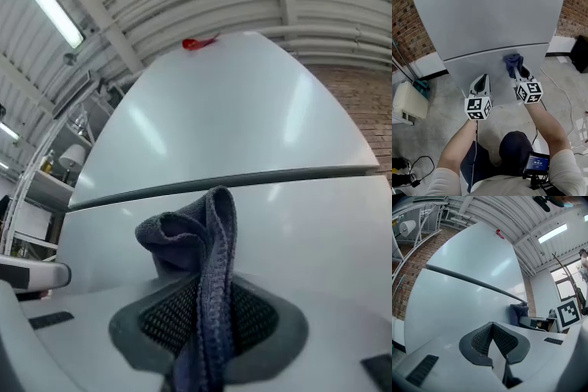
> Say the depth of the surface at (x=219, y=288).
3.2in
> What's the depth of the surface at (x=220, y=260) in this frame?
3.6in
> So is the surface at (x=110, y=148) further from the camera than 4.7in, would you say? Return a boolean.
true
> Which is farther away in this picture, the surface at (x=198, y=98) or the surface at (x=236, y=316)?
the surface at (x=198, y=98)
> i need the depth for the surface at (x=332, y=221)
3.9in
> Let me know the depth of the surface at (x=165, y=163).
7.7in
